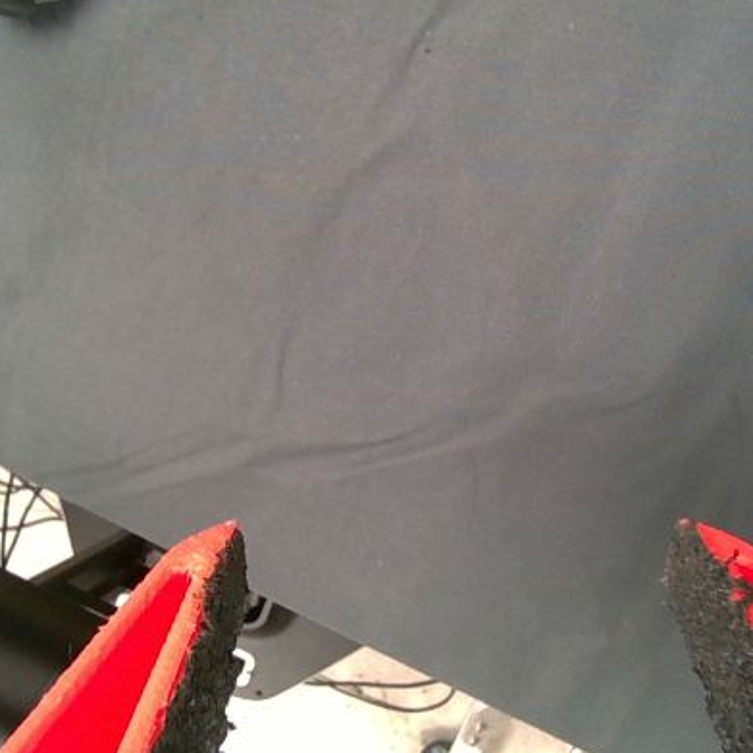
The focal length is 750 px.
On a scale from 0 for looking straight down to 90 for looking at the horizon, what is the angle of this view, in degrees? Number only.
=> 21
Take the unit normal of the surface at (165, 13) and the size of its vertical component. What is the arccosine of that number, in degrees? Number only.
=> 0
